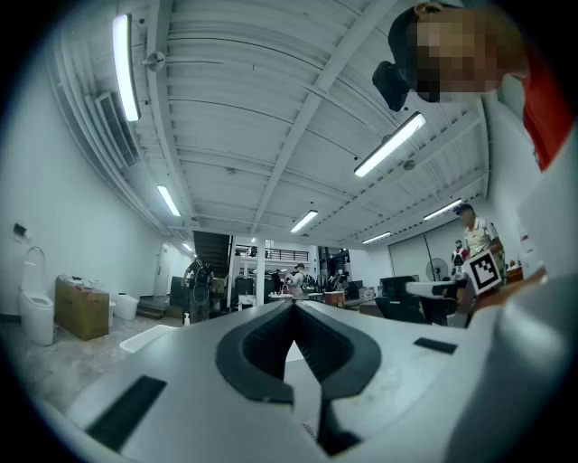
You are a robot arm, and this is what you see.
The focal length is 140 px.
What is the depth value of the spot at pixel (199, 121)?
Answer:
By my estimate, the spot at pixel (199, 121) is 1.25 metres from the camera.
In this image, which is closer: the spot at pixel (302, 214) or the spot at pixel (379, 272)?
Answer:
The nearer to the camera, of the spot at pixel (302, 214) and the spot at pixel (379, 272), is the spot at pixel (302, 214).
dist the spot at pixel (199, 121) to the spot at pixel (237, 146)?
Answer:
distance from the spot at pixel (199, 121) to the spot at pixel (237, 146) is roughly 0.63 metres
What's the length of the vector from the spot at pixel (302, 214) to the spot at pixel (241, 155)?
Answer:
The spot at pixel (302, 214) and the spot at pixel (241, 155) sit about 2.15 metres from each other.
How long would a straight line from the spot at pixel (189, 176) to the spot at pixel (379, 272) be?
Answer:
The spot at pixel (189, 176) and the spot at pixel (379, 272) sit about 7.35 metres from each other.
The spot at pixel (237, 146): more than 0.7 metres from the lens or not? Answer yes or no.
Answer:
Yes.
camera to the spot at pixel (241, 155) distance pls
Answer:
The distance between the lens and the spot at pixel (241, 155) is 1.87 metres.
